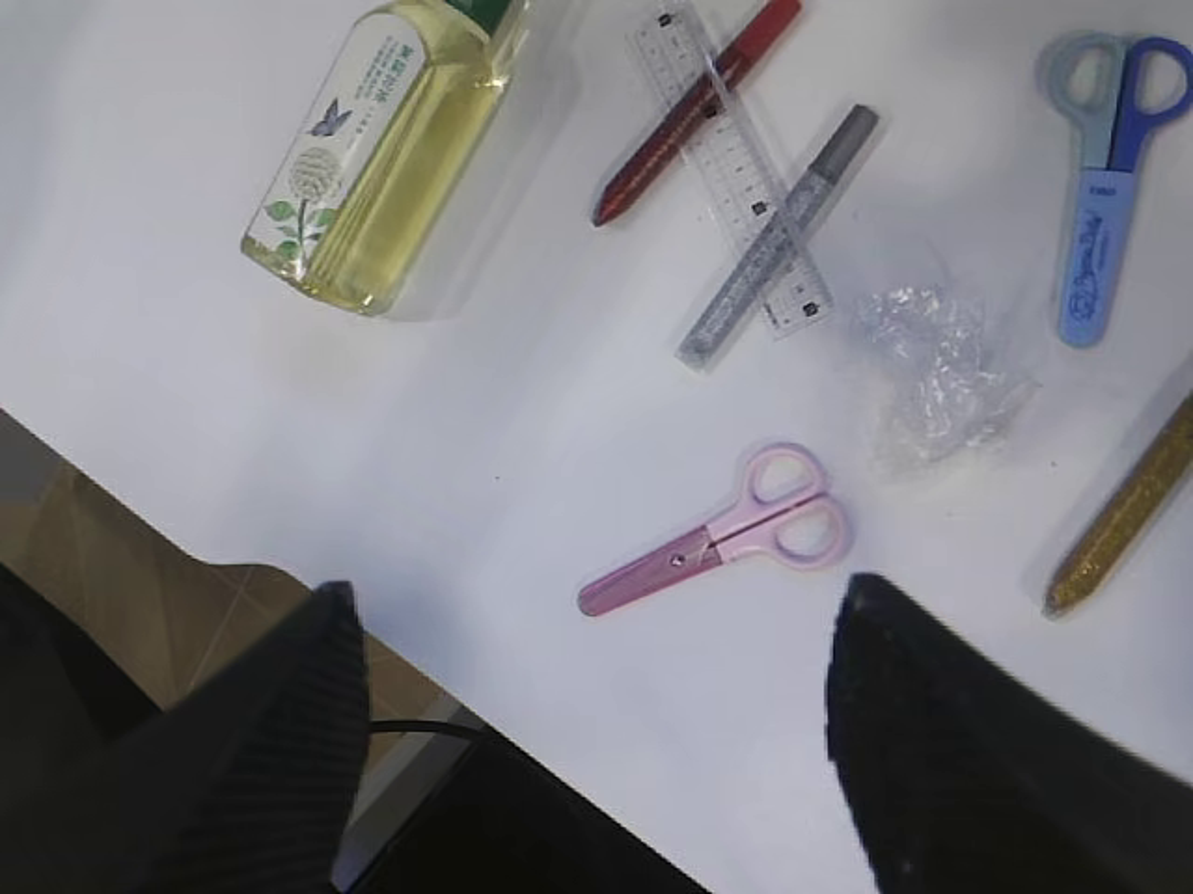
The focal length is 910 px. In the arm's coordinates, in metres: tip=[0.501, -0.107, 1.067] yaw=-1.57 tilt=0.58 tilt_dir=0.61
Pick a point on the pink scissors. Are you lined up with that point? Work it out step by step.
Pink scissors: pixel (752, 529)
Spot straight below the gripper: (809, 495)
Error right in the picture ≈ -0.024 m
Error up in the picture ≈ -0.016 m
Picture right, in the arm's axes = (cos(yaw), sin(yaw)) = (cos(-1.57), sin(-1.57)) = (0.001, -1.000)
Picture up, in the arm's axes = (-sin(yaw), cos(yaw)) = (1.000, 0.001)
Move = error right · picture right + error up · picture up = -0.024 · (0.001, -1.000) + (-0.016) · (1.000, 0.001) = (-0.016, 0.024) m
New position = tip + move = (0.501, -0.107) + (-0.016, 0.024) = (0.485, -0.083) m
Length of the move = √((-0.016)² + 0.024²) = 0.029 m
Lined up (within 0.02 m)? 0.029 ≥ 0.02, so no
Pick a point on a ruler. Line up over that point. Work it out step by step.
Ruler: pixel (673, 45)
Spot straight below the gripper: (809, 495)
Error right in the picture ≈ -0.060 m
Error up in the picture ≈ 0.204 m
Picture right, in the arm's axes = (cos(yaw), sin(yaw)) = (cos(-1.57), sin(-1.57)) = (0.001, -1.000)
Picture up, in the arm's axes = (-sin(yaw), cos(yaw)) = (1.000, 0.001)
Move = error right · picture right + error up · picture up = -0.060 · (0.001, -1.000) + 0.204 · (1.000, 0.001) = (0.204, 0.060) m
New position = tip + move = (0.501, -0.107) + (0.204, 0.060) = (0.705, -0.047) m
Length of the move = √(0.204² + 0.060²) = 0.213 m
Lined up to begin with (within 0.02 m)? 0.213 ≥ 0.02, so no
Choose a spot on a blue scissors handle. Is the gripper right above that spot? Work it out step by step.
Blue scissors handle: pixel (1138, 121)
Spot straight below the gripper: (809, 495)
Error right in the picture ≈ 0.125 m
Error up in the picture ≈ 0.146 m
Picture right, in the arm's axes = (cos(yaw), sin(yaw)) = (cos(-1.57), sin(-1.57)) = (0.001, -1.000)
Picture up, in the arm's axes = (-sin(yaw), cos(yaw)) = (1.000, 0.001)
Move = error right · picture right + error up · picture up = 0.125 · (0.001, -1.000) + 0.146 · (1.000, 0.001) = (0.146, -0.125) m
New position = tip + move = (0.501, -0.107) + (0.146, -0.125) = (0.647, -0.232) m
Length of the move = √(0.146² + (-0.125)²) = 0.192 m
Lined up (within 0.02 m)? 0.192 ≥ 0.02, so no
